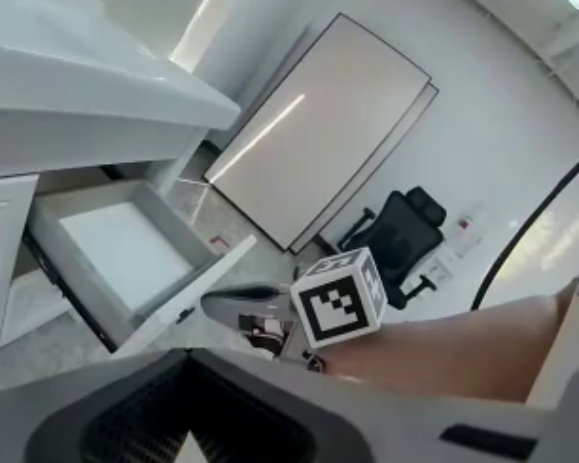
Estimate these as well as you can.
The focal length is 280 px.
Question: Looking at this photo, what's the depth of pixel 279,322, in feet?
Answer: 1

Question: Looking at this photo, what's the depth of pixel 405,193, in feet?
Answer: 8

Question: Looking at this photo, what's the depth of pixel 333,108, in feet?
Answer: 7

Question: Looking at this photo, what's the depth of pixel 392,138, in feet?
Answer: 8

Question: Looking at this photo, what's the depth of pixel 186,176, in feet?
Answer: 7

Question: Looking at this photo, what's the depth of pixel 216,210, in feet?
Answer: 7

